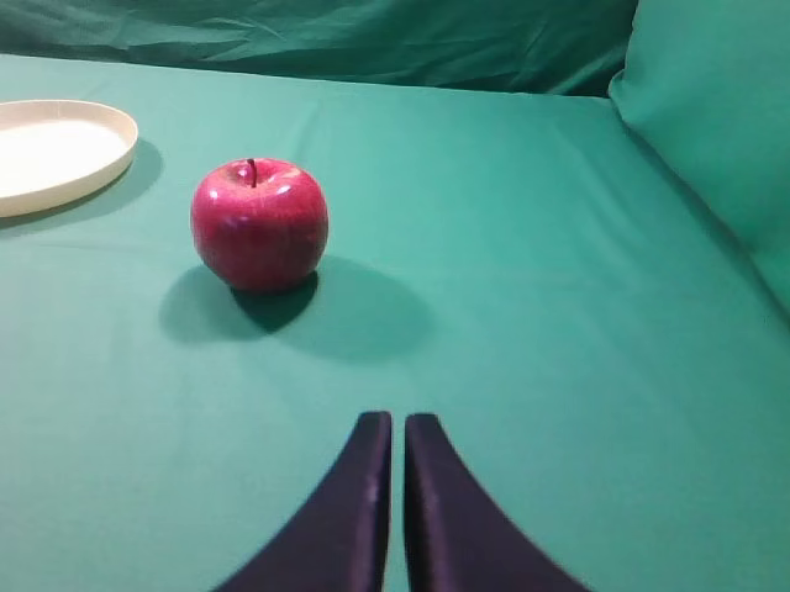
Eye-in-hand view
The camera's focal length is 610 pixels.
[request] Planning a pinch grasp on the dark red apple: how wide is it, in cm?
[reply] 7.6
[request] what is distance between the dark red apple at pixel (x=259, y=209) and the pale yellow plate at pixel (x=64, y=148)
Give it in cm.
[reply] 28.0
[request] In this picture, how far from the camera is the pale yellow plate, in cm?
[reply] 51.0
